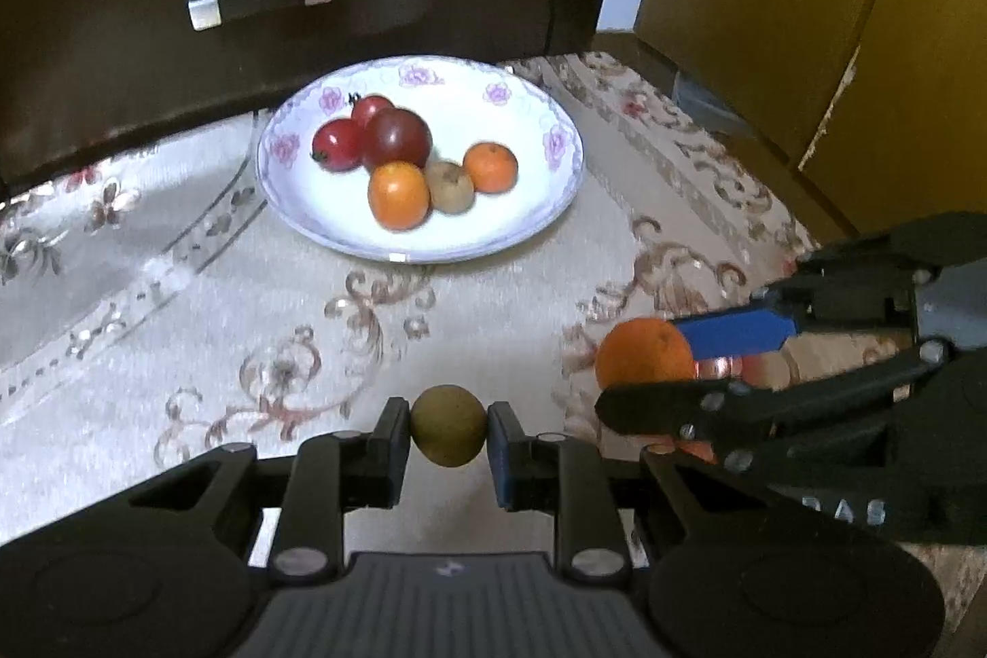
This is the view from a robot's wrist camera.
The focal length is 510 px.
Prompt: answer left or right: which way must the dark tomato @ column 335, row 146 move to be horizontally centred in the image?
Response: Right

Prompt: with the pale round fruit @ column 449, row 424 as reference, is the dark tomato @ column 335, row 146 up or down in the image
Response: Up

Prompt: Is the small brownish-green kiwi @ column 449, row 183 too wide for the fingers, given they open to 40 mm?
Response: Nope

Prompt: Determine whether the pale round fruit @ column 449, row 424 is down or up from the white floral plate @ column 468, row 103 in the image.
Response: Down

